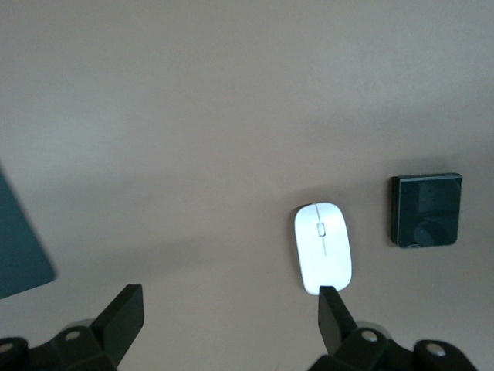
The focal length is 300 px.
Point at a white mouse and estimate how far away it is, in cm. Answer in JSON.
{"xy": [321, 235], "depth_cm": 32.8}
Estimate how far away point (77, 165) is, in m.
0.330
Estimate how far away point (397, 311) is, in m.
0.376
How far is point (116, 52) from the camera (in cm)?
30.9
